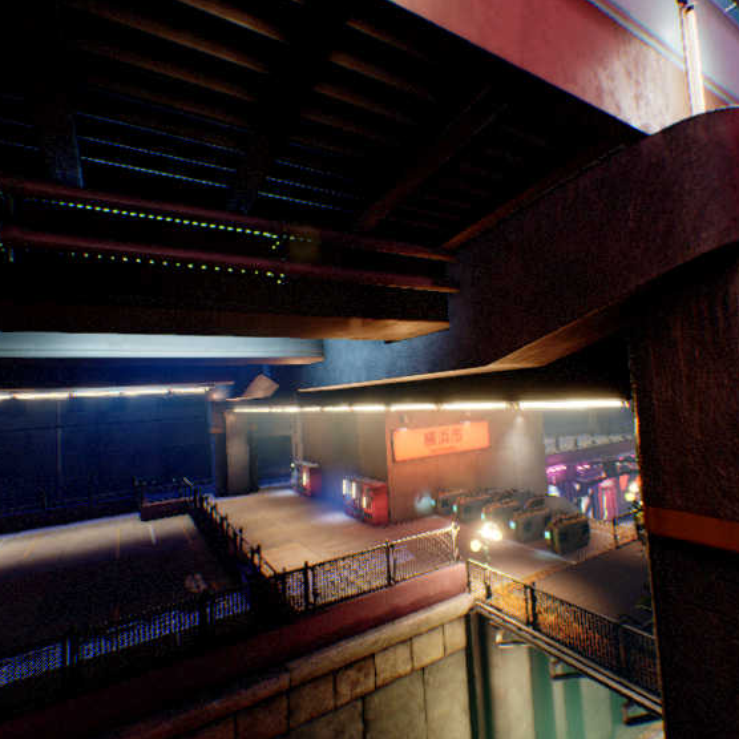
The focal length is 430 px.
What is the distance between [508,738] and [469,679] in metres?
1.88

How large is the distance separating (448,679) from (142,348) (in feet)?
41.6

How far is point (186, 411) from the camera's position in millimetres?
40127

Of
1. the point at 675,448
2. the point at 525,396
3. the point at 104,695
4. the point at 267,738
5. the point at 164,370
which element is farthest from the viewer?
the point at 164,370

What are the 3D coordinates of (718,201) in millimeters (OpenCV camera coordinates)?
(3423, -1648, 4037)

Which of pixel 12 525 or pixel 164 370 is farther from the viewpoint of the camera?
pixel 12 525

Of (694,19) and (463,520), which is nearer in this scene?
(694,19)

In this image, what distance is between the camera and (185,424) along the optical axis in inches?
1594

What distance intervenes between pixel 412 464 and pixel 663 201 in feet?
63.4

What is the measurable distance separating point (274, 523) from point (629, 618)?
17065 mm

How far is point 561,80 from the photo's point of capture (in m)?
3.87

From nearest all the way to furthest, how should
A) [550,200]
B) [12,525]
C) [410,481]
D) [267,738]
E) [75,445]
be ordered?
[550,200], [267,738], [410,481], [12,525], [75,445]

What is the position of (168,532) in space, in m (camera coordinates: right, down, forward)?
(-10.56, 8.57, 22.82)

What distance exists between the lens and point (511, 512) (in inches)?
776

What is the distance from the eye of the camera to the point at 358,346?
1036cm

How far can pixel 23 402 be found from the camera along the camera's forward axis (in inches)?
1382

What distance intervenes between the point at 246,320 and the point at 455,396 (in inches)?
200

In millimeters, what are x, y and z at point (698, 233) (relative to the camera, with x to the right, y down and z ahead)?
(3297, -1364, 4132)

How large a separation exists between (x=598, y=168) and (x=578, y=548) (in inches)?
628

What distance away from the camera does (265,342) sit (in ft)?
37.2

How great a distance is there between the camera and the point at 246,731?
984 cm

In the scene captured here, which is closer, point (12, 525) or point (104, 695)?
point (104, 695)

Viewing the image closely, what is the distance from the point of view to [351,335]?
27.2ft
